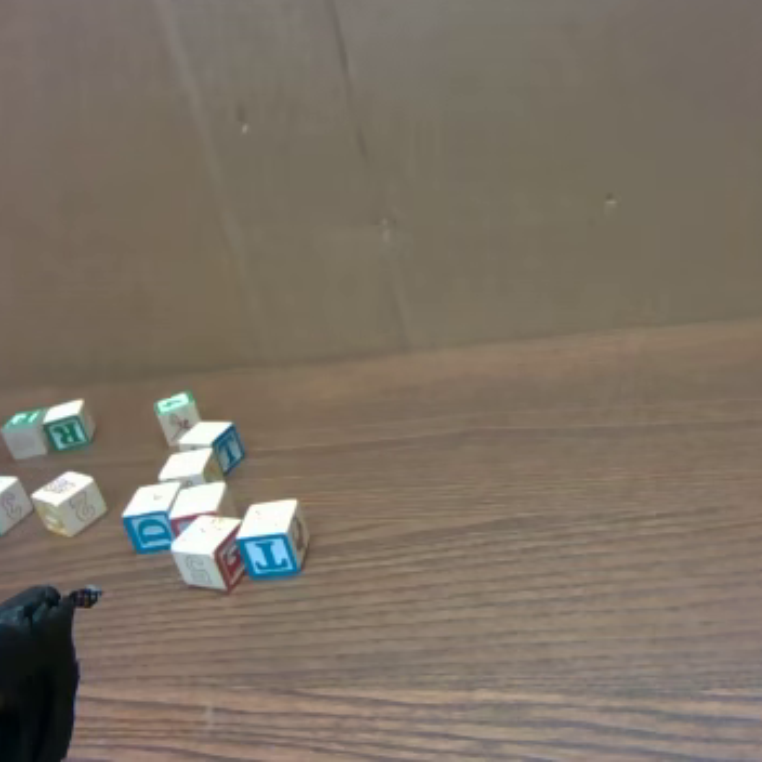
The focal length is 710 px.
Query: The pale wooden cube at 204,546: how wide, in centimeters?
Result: 3.5 cm.
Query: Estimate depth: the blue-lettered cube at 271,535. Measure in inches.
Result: 15.1 in.
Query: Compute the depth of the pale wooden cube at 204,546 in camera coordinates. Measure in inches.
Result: 15.2 in.
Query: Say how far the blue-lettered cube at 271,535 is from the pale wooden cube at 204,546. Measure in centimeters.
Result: 3.8 cm.
